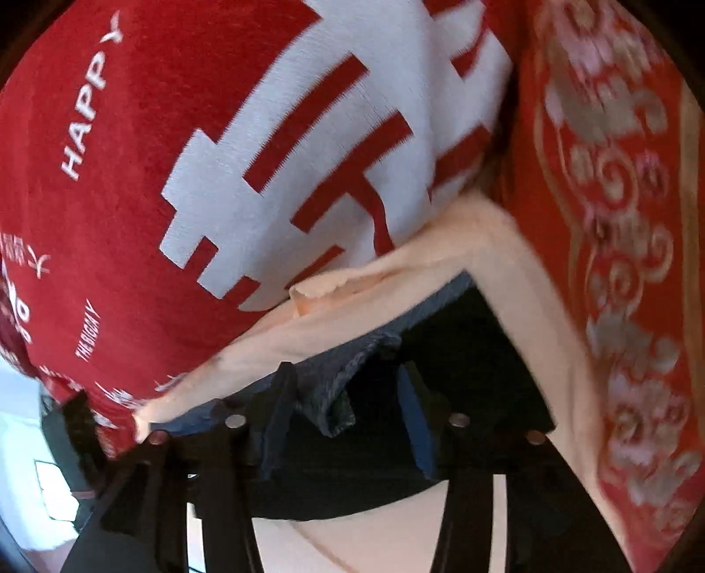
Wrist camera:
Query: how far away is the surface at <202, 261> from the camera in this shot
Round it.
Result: 0.23 m
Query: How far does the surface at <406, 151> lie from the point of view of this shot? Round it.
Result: 0.17 m
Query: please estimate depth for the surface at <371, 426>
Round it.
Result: 0.21 m
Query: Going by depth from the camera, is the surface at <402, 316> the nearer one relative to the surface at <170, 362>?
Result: yep
